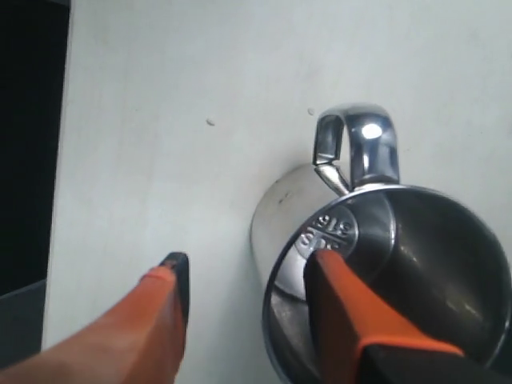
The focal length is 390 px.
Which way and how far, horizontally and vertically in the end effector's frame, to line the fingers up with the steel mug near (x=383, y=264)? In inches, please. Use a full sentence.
The alignment correction needed for the steel mug near (x=383, y=264) in the gripper's own frame is 2.4 inches to the right and 1.2 inches down.
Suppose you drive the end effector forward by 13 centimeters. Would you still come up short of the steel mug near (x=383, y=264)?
No
